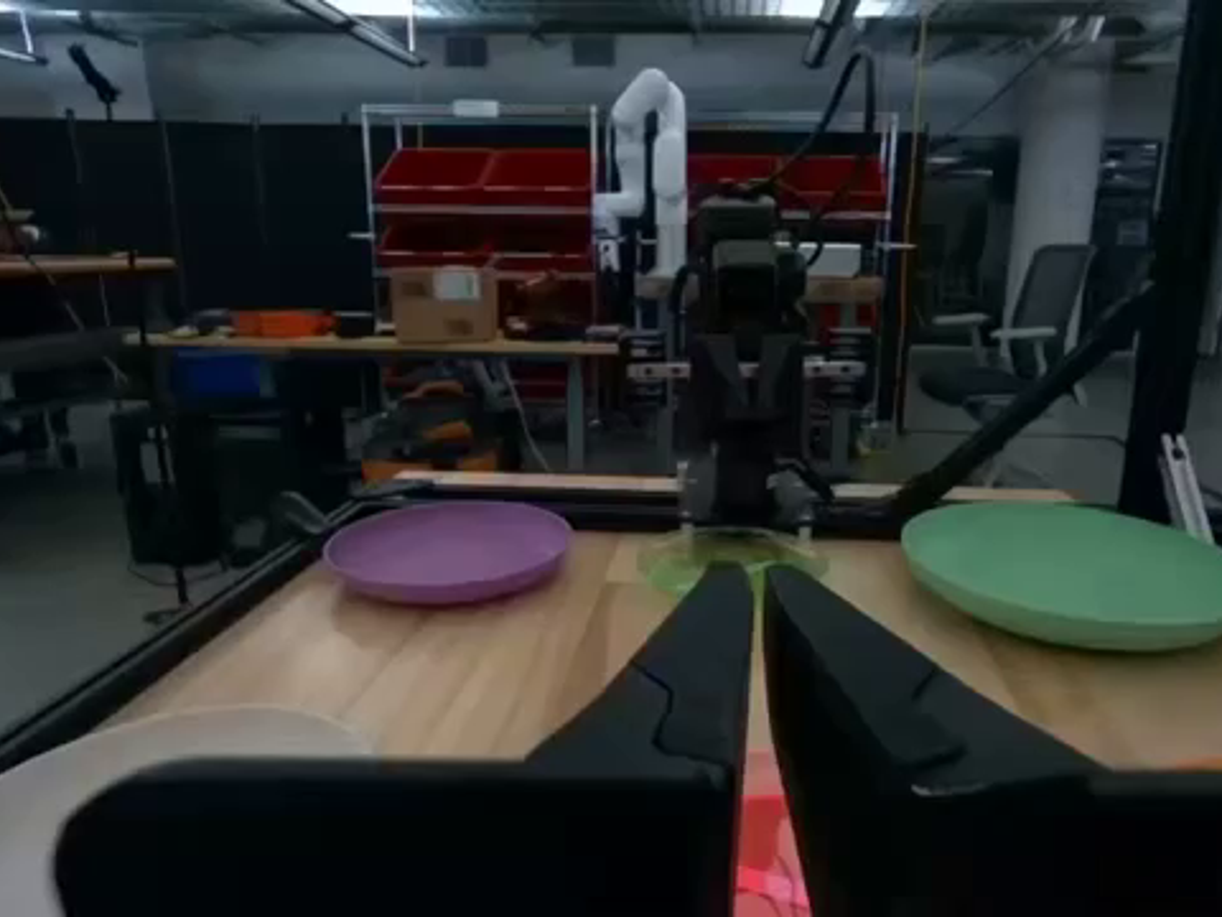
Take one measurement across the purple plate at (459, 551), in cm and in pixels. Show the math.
True size ≈ 19.1 cm
Edge pixels: (324, 552), (563, 552)
Apparent size = 563 - 324 = 239 px
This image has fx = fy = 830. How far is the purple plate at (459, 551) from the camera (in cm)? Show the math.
Distance = focal length × true size / apparent size = 830 × 19.1 / 239 = 66.3 cm
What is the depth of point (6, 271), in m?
3.00
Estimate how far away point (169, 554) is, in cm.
296.4
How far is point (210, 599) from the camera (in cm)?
58.1
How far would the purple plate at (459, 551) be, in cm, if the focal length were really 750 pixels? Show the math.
Distance = focal length × true size / apparent size = 750 × 19.1 / 239 = 59.9 cm
